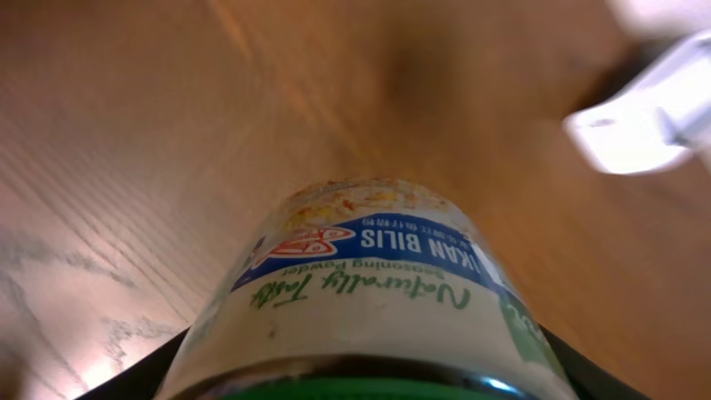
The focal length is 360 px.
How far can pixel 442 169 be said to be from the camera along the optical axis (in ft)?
1.088

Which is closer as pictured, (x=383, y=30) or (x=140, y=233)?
(x=140, y=233)

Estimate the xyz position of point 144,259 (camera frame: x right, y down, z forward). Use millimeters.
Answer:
(-157, 43, 263)

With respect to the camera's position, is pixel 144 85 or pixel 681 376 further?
pixel 681 376

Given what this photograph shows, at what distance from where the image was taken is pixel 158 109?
0.853ft

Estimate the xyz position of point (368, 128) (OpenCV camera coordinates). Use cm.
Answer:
(0.8, -6.2, 30.9)

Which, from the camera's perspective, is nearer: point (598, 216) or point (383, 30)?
point (383, 30)

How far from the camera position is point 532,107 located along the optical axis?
0.358 m

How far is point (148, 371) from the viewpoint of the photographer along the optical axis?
65 millimetres

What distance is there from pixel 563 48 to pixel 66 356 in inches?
19.89

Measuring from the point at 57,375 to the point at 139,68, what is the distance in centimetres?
22.4

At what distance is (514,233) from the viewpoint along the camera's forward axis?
0.358m

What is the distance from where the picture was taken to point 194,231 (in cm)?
27.2

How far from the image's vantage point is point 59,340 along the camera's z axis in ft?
0.819

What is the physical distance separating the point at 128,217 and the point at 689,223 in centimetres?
59.0

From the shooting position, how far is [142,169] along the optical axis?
259 millimetres

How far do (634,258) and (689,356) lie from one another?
159 mm

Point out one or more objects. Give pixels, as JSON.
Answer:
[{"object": "jar", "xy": [367, 300]}]
